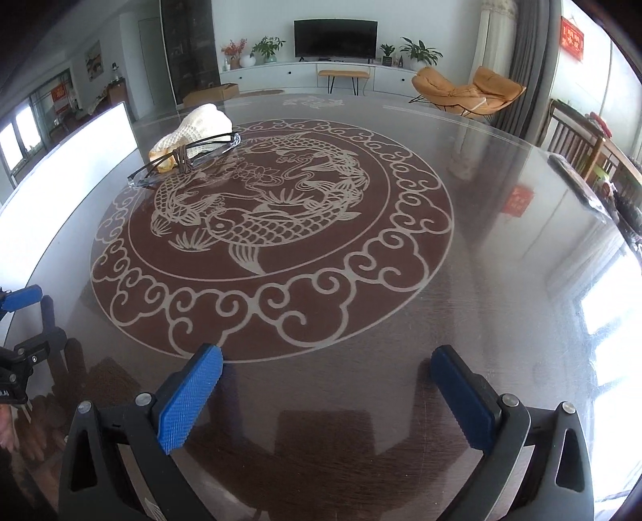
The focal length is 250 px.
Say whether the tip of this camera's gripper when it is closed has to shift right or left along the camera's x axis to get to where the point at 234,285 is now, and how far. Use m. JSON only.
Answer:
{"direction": "left", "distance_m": 0.054}

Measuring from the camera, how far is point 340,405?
0.327ft

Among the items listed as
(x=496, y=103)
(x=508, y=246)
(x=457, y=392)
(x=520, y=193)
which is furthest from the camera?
(x=496, y=103)

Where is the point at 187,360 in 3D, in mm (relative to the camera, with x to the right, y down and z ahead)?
(-72, 45, 110)

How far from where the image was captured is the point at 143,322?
12.1 centimetres

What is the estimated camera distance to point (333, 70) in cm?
187.2

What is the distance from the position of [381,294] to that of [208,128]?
252 mm

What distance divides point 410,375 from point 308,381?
4.9 cm

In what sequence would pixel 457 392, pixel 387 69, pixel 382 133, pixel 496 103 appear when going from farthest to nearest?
pixel 387 69, pixel 496 103, pixel 382 133, pixel 457 392

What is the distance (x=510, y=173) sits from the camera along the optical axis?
9.44 inches

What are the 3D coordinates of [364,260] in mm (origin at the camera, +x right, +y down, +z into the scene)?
(23, -9, 148)

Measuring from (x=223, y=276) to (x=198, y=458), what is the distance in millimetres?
104

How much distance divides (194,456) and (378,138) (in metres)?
0.34

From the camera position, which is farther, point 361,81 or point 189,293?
point 361,81

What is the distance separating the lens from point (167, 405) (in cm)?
6.0

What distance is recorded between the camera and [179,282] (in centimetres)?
13.8

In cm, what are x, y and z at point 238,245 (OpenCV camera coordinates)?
(-5.7, -2.0, 15.5)

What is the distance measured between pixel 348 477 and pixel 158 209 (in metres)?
0.24

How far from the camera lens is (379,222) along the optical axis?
0.17 meters

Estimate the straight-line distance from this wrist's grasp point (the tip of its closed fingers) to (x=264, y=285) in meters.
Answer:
0.05

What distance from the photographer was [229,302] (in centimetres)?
13.0

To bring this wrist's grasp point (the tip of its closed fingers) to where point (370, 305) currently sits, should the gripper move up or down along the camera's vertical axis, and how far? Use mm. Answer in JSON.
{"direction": "up", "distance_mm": 20}

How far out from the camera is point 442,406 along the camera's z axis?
0.317 feet

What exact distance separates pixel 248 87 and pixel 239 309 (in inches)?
121.52

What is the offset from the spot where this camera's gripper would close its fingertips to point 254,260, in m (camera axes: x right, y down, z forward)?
(-0.045, -0.046, 0.019)

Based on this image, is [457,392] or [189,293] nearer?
[457,392]

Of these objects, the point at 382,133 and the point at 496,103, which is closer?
the point at 382,133
